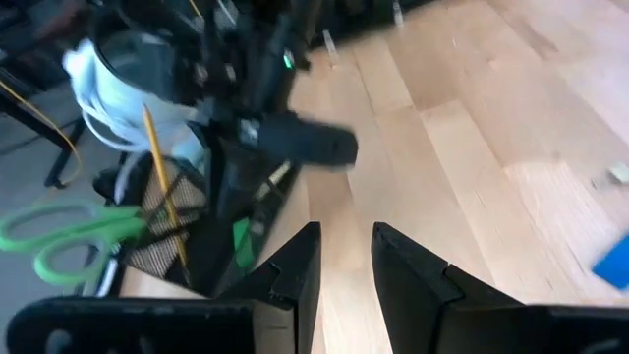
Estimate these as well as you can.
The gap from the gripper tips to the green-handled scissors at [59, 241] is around 0.240 m.
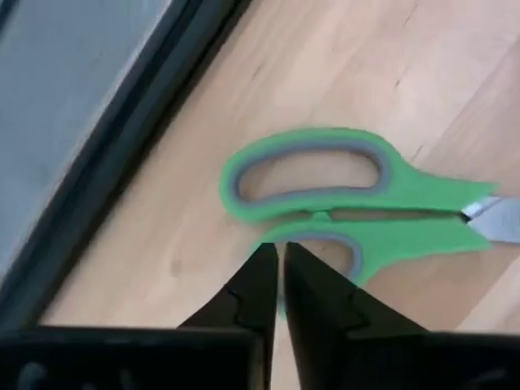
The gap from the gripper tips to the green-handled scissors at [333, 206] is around 0.043 m.
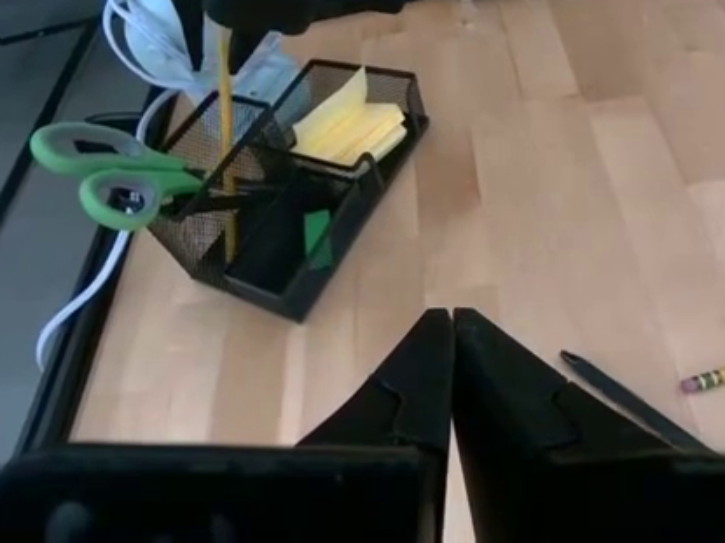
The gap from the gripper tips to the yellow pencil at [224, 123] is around 0.314 m.
